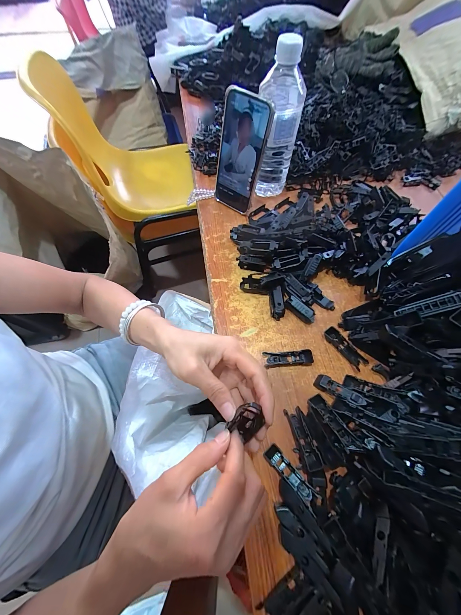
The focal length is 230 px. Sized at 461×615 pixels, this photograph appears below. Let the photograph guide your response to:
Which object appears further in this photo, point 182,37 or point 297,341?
point 182,37

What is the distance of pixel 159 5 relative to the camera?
34.77 inches

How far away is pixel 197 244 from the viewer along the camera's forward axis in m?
0.812

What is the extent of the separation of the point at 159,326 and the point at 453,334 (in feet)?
1.135

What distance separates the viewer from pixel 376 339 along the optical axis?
0.299 metres

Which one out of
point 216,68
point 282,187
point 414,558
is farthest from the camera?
point 216,68

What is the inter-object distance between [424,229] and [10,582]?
639 mm

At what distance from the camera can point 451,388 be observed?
0.804 ft

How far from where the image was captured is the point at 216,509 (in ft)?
0.482

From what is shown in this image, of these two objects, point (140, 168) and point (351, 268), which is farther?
point (140, 168)

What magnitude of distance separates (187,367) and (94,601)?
0.161 metres

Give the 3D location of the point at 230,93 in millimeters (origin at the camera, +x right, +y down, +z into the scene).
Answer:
(-1, -313, 331)

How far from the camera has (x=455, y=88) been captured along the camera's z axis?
463 mm

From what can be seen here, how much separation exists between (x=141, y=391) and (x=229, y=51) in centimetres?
82.2

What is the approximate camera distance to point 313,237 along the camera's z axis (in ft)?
1.208

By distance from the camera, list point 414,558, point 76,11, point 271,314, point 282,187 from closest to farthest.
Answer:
point 414,558 < point 271,314 < point 282,187 < point 76,11

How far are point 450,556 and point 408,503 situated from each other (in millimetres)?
37

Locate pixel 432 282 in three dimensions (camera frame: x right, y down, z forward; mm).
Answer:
(273, -34, 306)

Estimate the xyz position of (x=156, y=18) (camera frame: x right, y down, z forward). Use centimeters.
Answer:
(-29.8, -116.0, 91.2)

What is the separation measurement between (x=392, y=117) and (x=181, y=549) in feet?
2.481

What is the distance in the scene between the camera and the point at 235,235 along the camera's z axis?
0.404 meters

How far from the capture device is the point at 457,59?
45.0 cm
